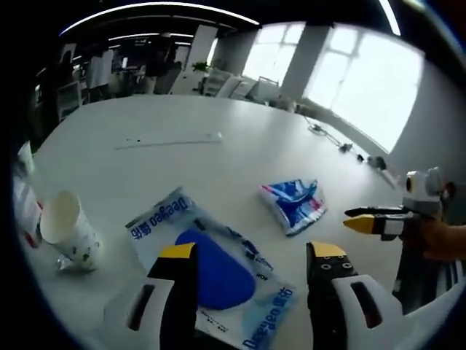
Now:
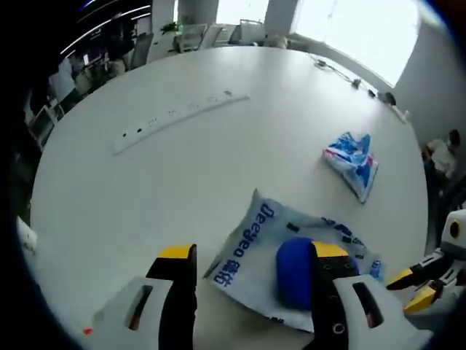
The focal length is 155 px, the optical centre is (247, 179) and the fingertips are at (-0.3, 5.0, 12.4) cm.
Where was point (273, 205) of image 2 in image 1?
[188, 202]
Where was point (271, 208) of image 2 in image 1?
[186, 203]
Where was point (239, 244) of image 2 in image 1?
[155, 215]
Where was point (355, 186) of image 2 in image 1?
[281, 218]
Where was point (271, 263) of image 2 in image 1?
[172, 242]
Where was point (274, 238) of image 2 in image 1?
[181, 225]
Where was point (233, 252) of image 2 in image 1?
[149, 218]
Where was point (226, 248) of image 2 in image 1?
[147, 214]
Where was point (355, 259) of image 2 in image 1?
[256, 277]
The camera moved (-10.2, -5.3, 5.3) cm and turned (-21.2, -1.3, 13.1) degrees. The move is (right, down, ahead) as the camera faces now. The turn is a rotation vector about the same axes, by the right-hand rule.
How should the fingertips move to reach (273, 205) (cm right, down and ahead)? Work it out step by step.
Same point in image 1: (188, 202)
Lens distortion: small
Without the rotation = (188, 202) rotated by (21.2, 1.3, -13.1) degrees = (192, 157)
Disparity in x = 192 - 273 = -81 px
Pixels from centre = 192 - 247 = -55 px
Depth = (focal length * move right - pixels from centre * move ahead) / disparity = (155 * (-10.2) - (-55) * 5.3) / (-81) = (-1581 - (-291.5)) / (-81) = -1289.5 / (-81) = 15.9 cm
Right of the camera = (x - centre x) * depth / focal length = (273 - 247) * 15.9 / 155 = 2.7 cm
Down from the camera = (y - centre y) * depth / focal length = (205 - 179) * 15.9 / 155 = 2.7 cm
Offset = (right, down, depth) - fingertips = (2.7, 2.7, 15.9) - (-0.3, 5.0, 12.4) = (3.0, -2.3, 3.5) cm
Would the fingertips close on that exact spot? no
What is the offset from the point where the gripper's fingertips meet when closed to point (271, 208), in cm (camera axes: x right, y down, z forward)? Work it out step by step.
Same point in image 1: (186, 203)
Lens distortion: too large to triangulate
Depth by eye ≈ 15.1 cm
Right of the camera = (x - centre x) * depth / focal length = (271 - 247) * 15.1 / 155 = 2.3 cm
Down from the camera = (y - centre y) * depth / focal length = (208 - 179) * 15.1 / 155 = 2.8 cm
Offset = (right, down, depth) - fingertips = (2.3, 2.8, 15.1) - (-0.3, 5.0, 12.4) = (2.6, -2.2, 2.7) cm
Would the fingertips close on that exact spot? no
